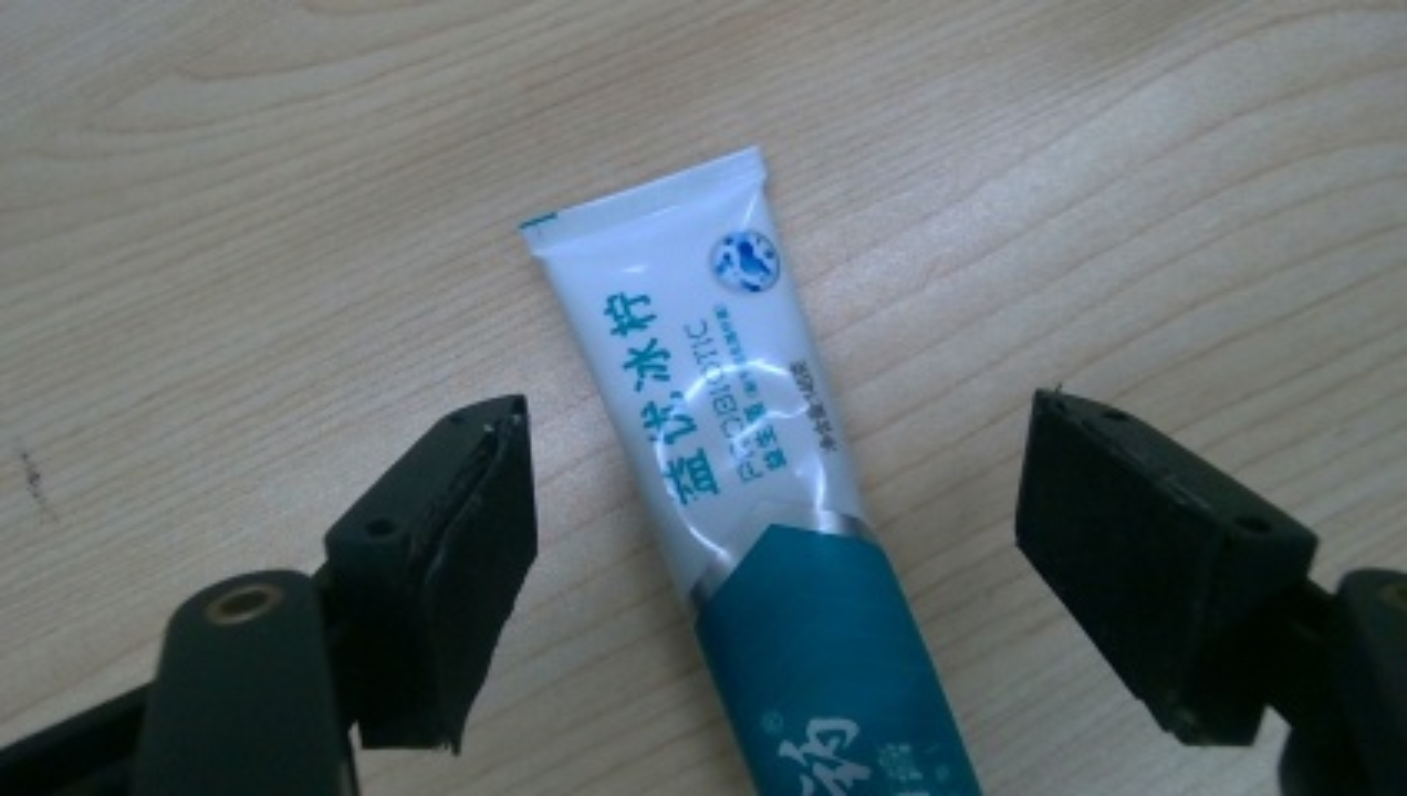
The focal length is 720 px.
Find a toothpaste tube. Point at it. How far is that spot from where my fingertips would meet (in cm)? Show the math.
Where the fingertips would meet: pixel (765, 445), depth ≈ 11.4 cm
Toothpaste tube: pixel (662, 257), depth ≈ 12.8 cm
Ahead = object depth - fingertip depth = 12.8 - 11.4 = 1.4 cm
Right of the fingertips ≈ -1.7 cm
Down from the fingertips ≈ -3.3 cm
Distance = sqrt(ahead^2 + right^2 + down^2) = sqrt(1.4^2 + (-1.7)^2 + (-3.3)^2) = 4.0 cm
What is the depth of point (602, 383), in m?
0.126
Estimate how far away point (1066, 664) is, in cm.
12.9
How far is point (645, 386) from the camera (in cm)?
12.3
